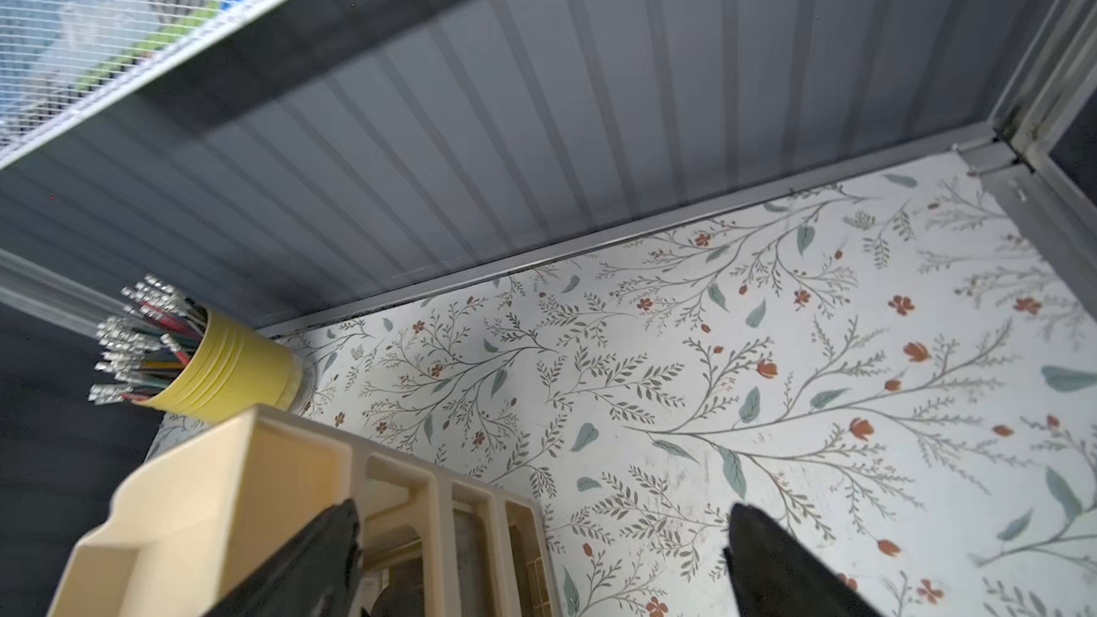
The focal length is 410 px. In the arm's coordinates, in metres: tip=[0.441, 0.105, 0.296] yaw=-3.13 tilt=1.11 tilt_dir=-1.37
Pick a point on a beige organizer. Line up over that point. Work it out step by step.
Beige organizer: pixel (149, 544)
Going straight down, the gripper lands at: (683, 584)
Offset right in the image ≈ -0.242 m
Offset up in the image ≈ 0.009 m
Image right, in the arm's axes = (cos(yaw), sin(yaw)) = (cos(-3.13), sin(-3.13)) = (-1.000, -0.012)
Image up, in the arm's axes = (-sin(yaw), cos(yaw)) = (0.012, -1.000)
Move = offset right * image right + offset up * image up = -0.242 * (-1.000, -0.012) + 0.009 * (0.012, -1.000) = (0.242, -0.006) m
New position = tip + move = (0.441, 0.105) + (0.242, -0.006) = (0.683, 0.099) m
Distance to move = sqrt(0.242^2 + (-0.006)^2) = 0.242 m
Already lined up (within 0.02 m)? 0.242 >= 0.02, so no
